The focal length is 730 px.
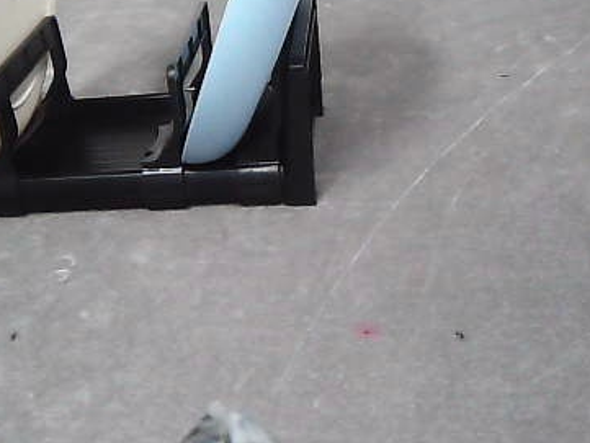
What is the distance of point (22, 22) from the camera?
416mm

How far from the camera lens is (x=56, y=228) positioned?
0.40 meters

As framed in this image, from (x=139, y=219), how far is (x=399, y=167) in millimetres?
145

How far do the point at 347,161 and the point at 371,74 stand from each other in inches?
4.66

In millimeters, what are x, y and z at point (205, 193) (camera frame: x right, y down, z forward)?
(-48, -15, 397)

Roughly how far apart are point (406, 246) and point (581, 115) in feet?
0.52

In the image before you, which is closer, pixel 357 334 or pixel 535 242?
pixel 357 334

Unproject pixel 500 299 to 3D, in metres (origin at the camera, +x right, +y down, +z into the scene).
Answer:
(0.086, 0.033, 0.317)

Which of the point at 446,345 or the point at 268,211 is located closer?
the point at 446,345

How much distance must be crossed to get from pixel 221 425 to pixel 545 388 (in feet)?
0.60

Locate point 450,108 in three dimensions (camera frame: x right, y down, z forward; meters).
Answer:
(0.094, -0.068, 0.469)

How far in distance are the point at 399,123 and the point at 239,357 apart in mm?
214

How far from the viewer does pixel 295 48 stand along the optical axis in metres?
0.36

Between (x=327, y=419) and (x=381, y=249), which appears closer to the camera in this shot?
(x=327, y=419)

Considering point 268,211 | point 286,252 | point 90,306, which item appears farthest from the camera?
point 268,211

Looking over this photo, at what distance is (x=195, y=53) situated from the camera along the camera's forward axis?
1.342 ft

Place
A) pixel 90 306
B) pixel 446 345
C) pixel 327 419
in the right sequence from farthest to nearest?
1. pixel 90 306
2. pixel 446 345
3. pixel 327 419

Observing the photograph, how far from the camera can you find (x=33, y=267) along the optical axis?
0.37 metres

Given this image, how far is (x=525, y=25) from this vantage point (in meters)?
0.56

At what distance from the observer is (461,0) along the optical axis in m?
0.62

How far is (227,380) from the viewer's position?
289 millimetres

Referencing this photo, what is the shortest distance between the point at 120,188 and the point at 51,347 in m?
0.11

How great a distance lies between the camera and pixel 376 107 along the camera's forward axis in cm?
48.2
